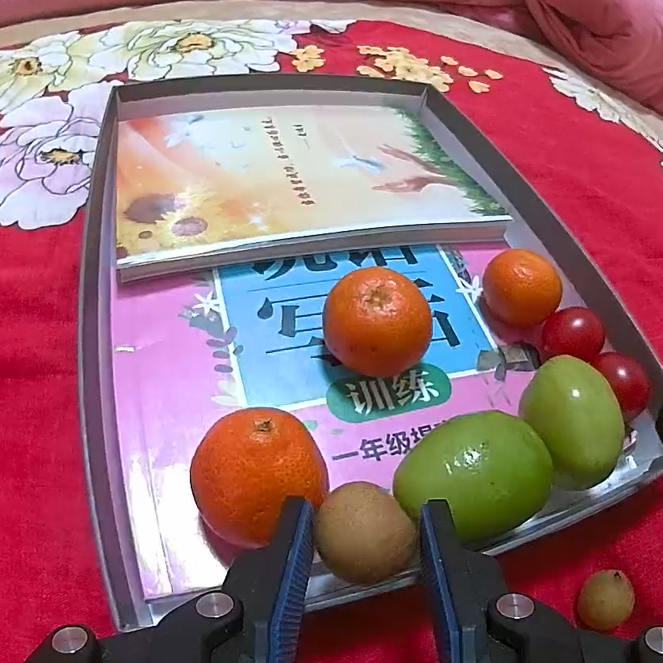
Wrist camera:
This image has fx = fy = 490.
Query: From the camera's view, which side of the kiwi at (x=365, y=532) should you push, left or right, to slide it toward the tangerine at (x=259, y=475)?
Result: Right.
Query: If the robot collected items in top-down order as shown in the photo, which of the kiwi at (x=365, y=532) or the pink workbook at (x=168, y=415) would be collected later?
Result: The kiwi.
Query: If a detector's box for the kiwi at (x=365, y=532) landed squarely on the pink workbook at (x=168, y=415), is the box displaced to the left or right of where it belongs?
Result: Left.
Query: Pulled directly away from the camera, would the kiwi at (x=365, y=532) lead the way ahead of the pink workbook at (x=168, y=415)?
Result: No.
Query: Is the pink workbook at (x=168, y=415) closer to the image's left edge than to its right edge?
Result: Yes.
